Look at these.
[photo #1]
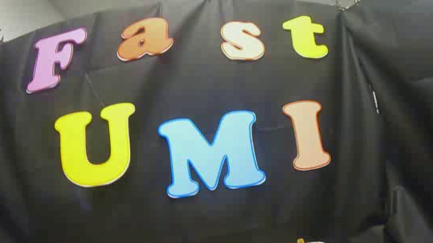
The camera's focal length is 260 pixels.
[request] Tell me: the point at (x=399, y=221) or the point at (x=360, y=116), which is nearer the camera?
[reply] Closer: the point at (x=399, y=221)
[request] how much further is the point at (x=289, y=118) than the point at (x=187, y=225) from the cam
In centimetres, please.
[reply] The point at (x=289, y=118) is 16.1 cm farther back.
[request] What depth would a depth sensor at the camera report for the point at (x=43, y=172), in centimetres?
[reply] The camera is 80.6 cm from the point at (x=43, y=172).
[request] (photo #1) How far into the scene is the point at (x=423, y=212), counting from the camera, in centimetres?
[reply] 68.0 cm, roughly.
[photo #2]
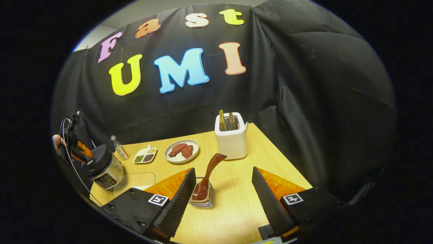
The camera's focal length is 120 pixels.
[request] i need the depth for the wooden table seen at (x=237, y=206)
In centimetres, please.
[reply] Maybe 23.2 cm.
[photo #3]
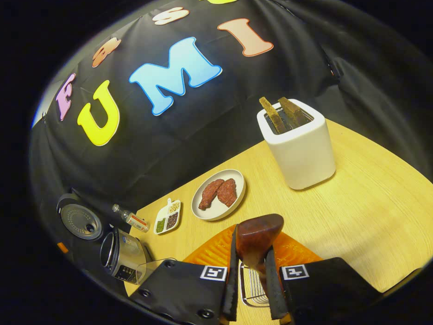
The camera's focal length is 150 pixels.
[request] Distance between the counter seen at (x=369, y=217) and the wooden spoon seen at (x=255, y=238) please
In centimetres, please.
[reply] Somewhere around 24.3 cm.
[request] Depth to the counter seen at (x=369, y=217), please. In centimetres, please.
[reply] The counter seen at (x=369, y=217) sits about 13.1 cm away.
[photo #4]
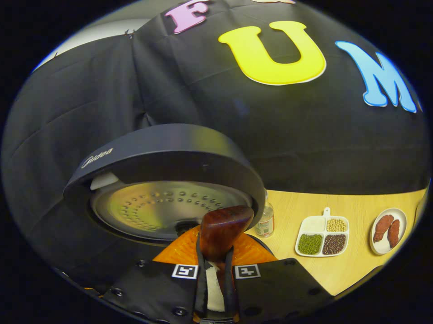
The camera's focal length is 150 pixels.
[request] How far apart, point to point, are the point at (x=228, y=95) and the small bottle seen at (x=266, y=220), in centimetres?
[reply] They're about 44.4 cm apart.
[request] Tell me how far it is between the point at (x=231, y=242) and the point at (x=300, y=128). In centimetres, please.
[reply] ~43.5 cm
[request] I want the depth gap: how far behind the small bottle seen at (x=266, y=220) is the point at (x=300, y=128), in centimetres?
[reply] The point at (x=300, y=128) sits 9.6 cm further back.
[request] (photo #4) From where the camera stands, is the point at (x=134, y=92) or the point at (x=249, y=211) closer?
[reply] The point at (x=249, y=211).
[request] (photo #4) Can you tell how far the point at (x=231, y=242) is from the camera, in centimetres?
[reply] It's about 8.2 cm away.
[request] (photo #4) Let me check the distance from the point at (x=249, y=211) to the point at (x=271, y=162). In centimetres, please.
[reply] Looks like 44.4 cm.
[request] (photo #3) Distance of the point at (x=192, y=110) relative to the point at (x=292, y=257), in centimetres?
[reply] About 60.3 cm, straight-line.
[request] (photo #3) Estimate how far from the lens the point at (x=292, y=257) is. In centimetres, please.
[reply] I'd estimate 7.2 cm.
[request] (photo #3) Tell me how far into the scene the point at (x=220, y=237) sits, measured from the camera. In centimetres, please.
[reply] Close to 11.3 cm.
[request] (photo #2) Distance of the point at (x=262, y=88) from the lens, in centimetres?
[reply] It's about 75.2 cm away.
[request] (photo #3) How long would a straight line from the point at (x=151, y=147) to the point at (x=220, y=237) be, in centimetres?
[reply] Looks like 65.1 cm.
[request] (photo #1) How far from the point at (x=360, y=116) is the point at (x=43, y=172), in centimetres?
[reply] Roughly 133.7 cm in a straight line.
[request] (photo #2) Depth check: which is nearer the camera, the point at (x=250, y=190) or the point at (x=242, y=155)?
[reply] Closer: the point at (x=250, y=190)
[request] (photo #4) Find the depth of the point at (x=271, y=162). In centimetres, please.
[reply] 49.5 cm, roughly.
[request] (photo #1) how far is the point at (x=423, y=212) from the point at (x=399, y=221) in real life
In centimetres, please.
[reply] About 11.6 cm.
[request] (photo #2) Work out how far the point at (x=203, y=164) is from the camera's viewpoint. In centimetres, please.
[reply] 44.7 cm or so.
